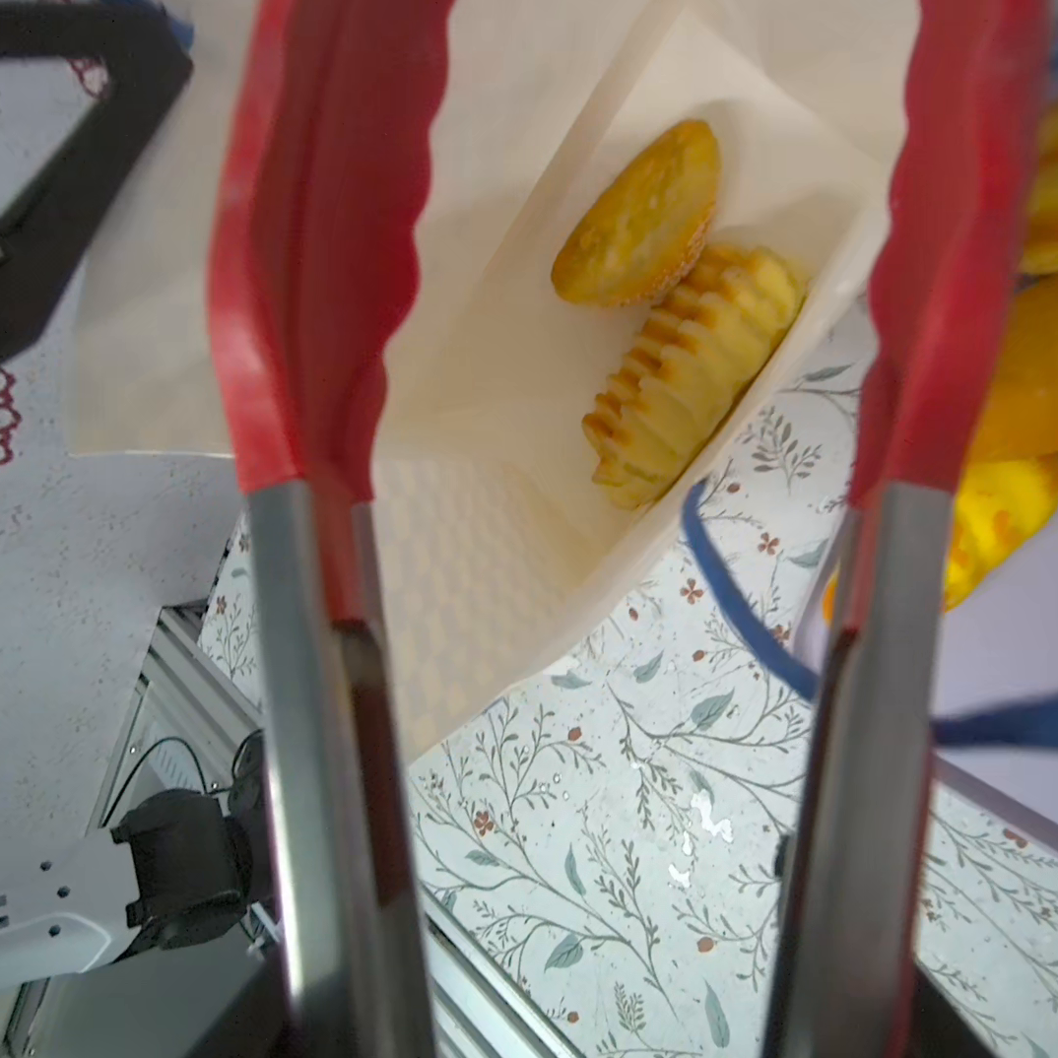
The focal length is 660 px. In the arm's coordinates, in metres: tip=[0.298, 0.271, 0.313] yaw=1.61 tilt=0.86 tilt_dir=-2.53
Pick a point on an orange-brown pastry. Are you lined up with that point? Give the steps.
Orange-brown pastry: at (633, 247)
Spot straight below the gripper: (584, 876)
Gap right in the picture ≈ -0.094 m (measured parallel to the ground, though from here the point appears right of the landing spot)
Gap up in the picture ≈ 0.235 m
Picture right, in the arm's axes = (cos(yaw), sin(yaw)) = (cos(1.61), sin(1.61)) = (-0.039, 0.999)
Picture up, in the arm's axes = (-sin(yaw), cos(yaw)) = (-0.999, -0.039)
Move = gap right × picture right + gap up × picture up = -0.094 × (-0.039, 0.999) + 0.235 × (-0.999, -0.039) = (-0.231, -0.103) m
Goal = tip + move = (0.298, 0.271) + (-0.231, -0.103) = (0.067, 0.168) m
Distance to move = √((-0.231)² + (-0.103)²) = 0.253 m
Lined up (within 0.02 m)? 0.253 ≥ 0.02, so no
